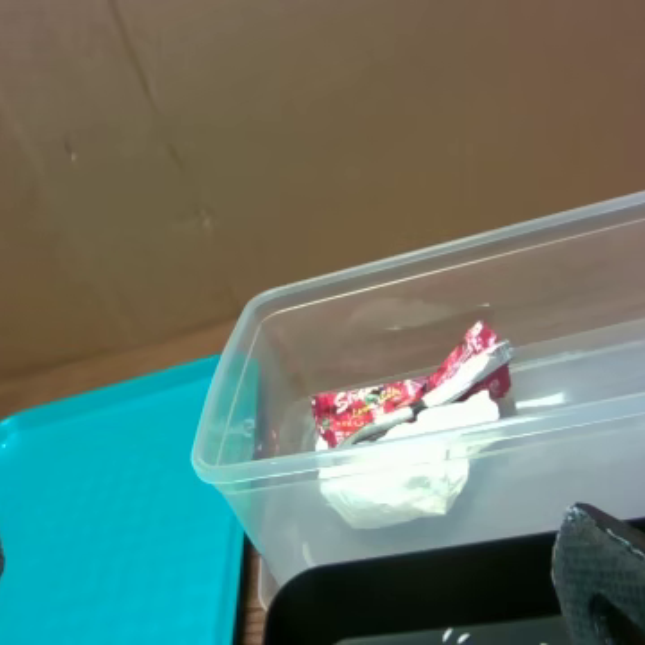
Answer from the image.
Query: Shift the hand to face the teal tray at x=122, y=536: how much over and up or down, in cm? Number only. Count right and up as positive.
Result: -10.3, -22.3
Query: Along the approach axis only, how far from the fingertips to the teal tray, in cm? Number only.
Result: 22.2
